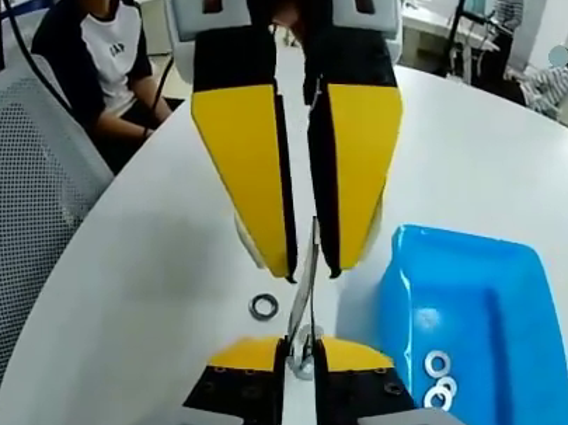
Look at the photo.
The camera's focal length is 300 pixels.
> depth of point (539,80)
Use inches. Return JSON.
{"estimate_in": 52.7}
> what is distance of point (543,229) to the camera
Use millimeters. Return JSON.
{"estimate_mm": 247}
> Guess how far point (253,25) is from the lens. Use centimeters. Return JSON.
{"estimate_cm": 7.1}
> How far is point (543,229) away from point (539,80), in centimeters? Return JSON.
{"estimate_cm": 206.4}
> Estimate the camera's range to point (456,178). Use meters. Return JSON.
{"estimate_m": 0.296}
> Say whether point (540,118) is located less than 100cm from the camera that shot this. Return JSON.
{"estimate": true}
